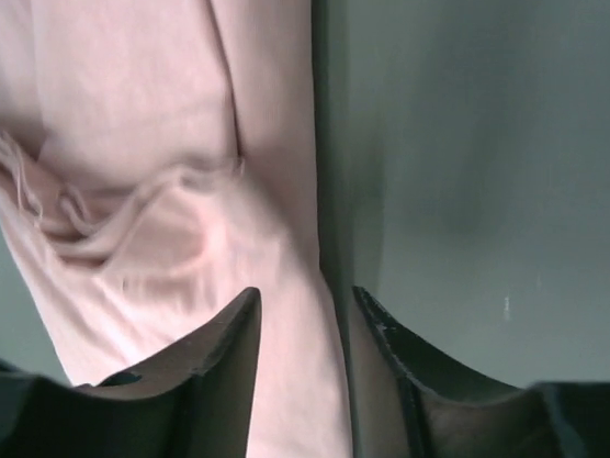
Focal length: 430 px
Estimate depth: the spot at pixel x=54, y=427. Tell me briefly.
Maybe 3.6 centimetres.

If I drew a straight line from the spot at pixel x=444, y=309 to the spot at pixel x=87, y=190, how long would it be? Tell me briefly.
About 17.6 centimetres, straight-line.

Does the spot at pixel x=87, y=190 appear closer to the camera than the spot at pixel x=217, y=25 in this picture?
Nope.

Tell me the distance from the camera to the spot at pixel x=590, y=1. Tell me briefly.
Close to 11.6 centimetres.

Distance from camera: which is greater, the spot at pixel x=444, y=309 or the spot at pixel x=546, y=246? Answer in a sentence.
That would be the spot at pixel x=444, y=309.

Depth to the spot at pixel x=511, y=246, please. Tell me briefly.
About 15.5 centimetres from the camera.

